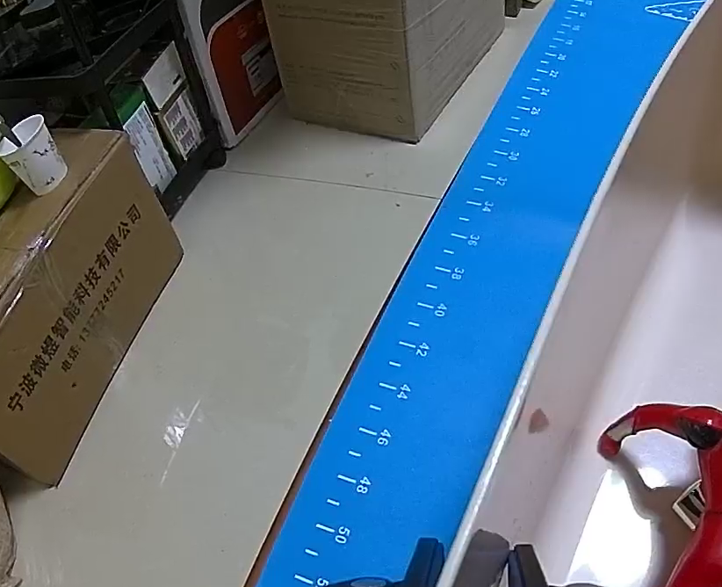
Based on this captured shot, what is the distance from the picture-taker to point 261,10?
97.6 cm

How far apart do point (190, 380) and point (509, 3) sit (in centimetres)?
91.3

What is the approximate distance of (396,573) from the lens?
204 millimetres

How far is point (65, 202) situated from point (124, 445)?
303 millimetres

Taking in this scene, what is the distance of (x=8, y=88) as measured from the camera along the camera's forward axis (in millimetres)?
775

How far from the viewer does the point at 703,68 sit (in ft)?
0.658

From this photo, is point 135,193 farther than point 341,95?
No

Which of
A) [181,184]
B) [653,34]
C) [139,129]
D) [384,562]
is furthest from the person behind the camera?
[181,184]

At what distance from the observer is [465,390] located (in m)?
0.243

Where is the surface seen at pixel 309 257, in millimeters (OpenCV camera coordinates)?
(-71, -50, 904)

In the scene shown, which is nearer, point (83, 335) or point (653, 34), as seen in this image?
point (653, 34)

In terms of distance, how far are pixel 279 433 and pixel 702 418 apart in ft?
2.050

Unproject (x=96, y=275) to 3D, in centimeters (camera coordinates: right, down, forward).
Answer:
(-32.9, -3.2, 76.7)

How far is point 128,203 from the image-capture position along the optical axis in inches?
31.55

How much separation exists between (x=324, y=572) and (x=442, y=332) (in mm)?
105

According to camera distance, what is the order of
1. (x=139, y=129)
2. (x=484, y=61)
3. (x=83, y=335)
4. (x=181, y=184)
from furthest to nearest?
(x=484, y=61) > (x=181, y=184) > (x=139, y=129) > (x=83, y=335)

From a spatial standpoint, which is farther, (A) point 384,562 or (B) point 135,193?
(B) point 135,193

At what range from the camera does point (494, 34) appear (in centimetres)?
111.9

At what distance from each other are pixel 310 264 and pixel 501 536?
31.05 inches

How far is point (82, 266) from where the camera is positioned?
2.434 feet

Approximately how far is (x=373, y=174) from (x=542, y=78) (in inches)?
25.09

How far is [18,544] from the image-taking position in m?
0.719

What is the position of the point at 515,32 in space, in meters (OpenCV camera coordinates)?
(0.271, -0.509, 1.165)
